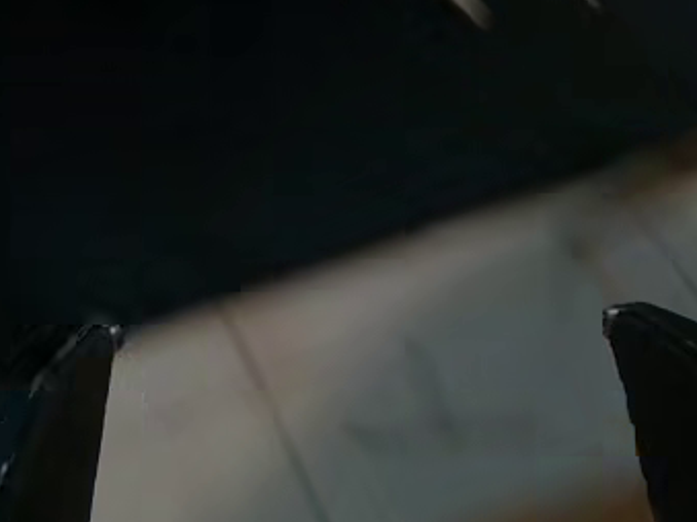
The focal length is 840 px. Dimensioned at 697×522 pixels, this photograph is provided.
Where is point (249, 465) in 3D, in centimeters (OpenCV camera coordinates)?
(-9.6, 19.6, 80.9)

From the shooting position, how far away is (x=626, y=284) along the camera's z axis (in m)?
1.00

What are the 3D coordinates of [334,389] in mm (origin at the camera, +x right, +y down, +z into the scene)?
(-16, 129, 856)

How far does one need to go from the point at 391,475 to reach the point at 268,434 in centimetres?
12.8

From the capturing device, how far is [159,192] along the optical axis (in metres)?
0.89

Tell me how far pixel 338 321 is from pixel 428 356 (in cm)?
10.2

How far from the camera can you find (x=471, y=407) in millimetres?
883

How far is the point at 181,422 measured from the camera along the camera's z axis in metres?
0.80

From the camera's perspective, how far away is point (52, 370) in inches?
3.38

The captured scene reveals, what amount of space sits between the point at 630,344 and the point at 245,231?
0.81 metres

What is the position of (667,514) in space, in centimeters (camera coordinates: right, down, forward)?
(3.6, 2.9, 9.9)

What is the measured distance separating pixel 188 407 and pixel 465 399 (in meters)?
0.29

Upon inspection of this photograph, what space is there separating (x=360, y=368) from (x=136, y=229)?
274 millimetres

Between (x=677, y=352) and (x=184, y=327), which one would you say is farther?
(x=184, y=327)

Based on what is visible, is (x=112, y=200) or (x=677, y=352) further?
(x=112, y=200)

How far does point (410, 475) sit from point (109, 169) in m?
0.45

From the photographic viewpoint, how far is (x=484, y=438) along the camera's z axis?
0.87 metres

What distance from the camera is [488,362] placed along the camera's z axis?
35.74 inches

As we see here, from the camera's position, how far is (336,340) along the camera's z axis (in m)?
0.88

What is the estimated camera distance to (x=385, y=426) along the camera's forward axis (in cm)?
85.4
